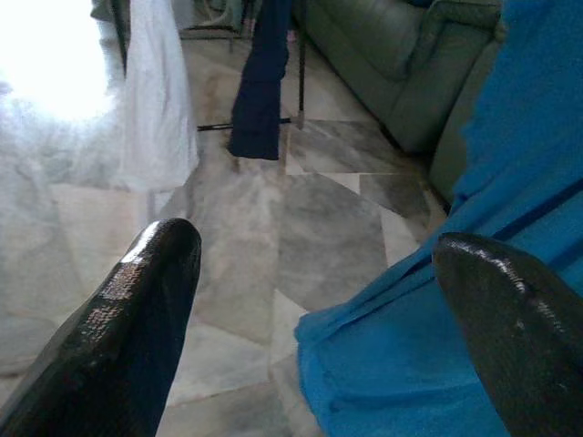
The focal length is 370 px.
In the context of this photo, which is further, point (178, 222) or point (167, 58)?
point (167, 58)

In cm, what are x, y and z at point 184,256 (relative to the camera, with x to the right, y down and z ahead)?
(-2.5, 0.9, 8.5)

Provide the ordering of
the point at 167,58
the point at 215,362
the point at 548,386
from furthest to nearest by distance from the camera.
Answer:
the point at 215,362, the point at 167,58, the point at 548,386

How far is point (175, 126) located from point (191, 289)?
595 millimetres

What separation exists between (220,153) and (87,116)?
439 mm

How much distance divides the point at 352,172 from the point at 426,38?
1.424 feet

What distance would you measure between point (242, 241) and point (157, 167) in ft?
1.098

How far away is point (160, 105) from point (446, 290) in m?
0.612

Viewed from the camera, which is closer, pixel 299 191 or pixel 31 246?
pixel 31 246

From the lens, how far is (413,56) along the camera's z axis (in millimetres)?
1092

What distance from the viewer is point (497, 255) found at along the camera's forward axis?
0.078 meters

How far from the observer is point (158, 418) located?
0.241 feet

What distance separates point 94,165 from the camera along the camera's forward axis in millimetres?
1020

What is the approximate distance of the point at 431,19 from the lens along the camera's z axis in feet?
3.268

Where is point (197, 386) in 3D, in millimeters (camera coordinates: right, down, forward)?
(-189, 329, 713)

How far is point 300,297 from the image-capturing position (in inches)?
34.39

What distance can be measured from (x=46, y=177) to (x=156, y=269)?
1103mm

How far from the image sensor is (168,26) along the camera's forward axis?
0.567 m

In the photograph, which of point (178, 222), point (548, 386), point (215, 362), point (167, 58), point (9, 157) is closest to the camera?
point (548, 386)

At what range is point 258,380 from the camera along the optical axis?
0.743 meters

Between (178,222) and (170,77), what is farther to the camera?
(170,77)

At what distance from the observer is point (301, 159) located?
1181mm

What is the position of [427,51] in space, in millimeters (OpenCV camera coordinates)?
(384, -480, 1044)
